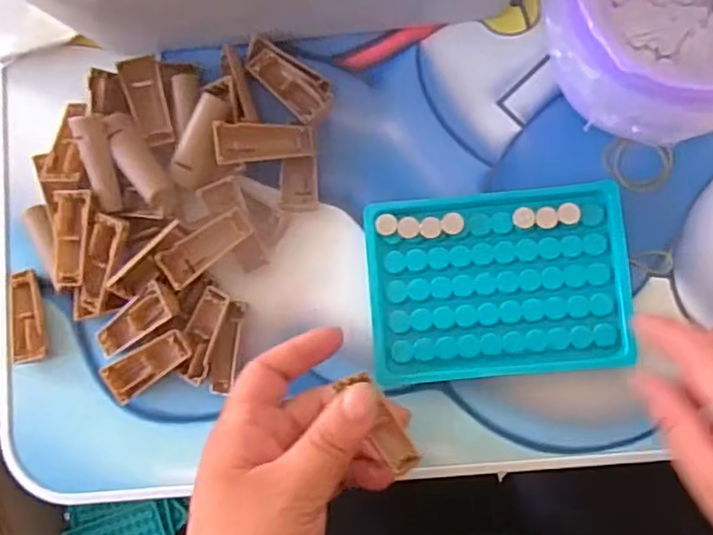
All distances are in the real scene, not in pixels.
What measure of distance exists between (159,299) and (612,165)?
0.811 feet

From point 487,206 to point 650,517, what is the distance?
0.678 ft

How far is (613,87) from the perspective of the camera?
0.876 ft

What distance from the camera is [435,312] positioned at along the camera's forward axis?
0.329 m

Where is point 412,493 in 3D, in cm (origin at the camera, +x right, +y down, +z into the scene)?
(3.6, 14.6, 40.4)

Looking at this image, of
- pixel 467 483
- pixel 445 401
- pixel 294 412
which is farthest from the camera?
pixel 467 483

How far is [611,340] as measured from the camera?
31.3 cm

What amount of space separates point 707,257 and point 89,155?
32.5 centimetres

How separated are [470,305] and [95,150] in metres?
0.206

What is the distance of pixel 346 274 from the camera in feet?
1.154

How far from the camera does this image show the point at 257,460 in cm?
26.9

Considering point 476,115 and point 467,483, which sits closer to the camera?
point 476,115

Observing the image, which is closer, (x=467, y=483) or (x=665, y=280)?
(x=665, y=280)

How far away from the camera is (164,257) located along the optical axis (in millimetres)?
344

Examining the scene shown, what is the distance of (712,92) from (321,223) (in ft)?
0.646

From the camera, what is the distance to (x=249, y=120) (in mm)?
350

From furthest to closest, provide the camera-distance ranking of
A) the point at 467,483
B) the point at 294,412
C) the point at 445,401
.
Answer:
the point at 467,483
the point at 445,401
the point at 294,412

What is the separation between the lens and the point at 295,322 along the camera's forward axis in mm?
353

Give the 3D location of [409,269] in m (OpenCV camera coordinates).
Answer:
(0.028, 0.001, 0.334)

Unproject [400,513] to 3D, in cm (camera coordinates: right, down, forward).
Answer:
(2.8, 15.6, 39.9)

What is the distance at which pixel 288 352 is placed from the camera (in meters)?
0.308

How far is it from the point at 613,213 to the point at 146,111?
252mm

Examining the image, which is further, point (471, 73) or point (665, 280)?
point (471, 73)
